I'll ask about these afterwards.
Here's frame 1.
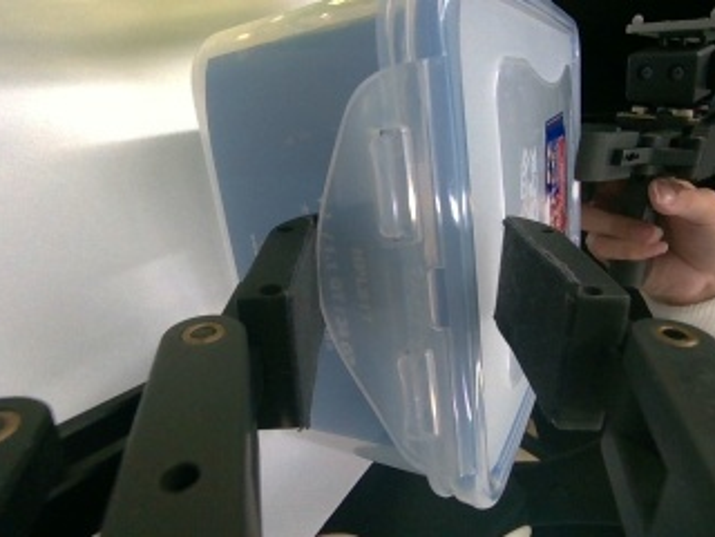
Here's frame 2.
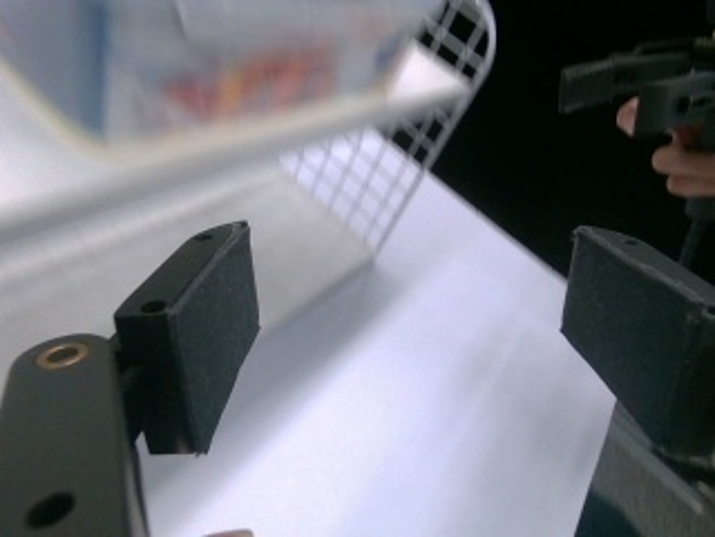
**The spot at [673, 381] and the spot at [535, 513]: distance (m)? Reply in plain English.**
It's about 0.353 m.

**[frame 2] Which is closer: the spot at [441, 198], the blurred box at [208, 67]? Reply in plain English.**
It looks like the blurred box at [208, 67] is nearer.

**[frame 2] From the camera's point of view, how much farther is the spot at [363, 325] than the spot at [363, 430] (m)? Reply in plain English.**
It's 0.070 m deeper.

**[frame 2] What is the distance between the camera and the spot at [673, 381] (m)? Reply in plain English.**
I'd estimate 0.076 m.

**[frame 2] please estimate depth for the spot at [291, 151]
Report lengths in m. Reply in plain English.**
Close to 0.232 m.

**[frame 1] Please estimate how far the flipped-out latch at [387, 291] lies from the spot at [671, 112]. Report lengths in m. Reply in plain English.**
About 0.278 m apart.

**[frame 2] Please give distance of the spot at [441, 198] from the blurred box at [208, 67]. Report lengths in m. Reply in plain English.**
~0.495 m

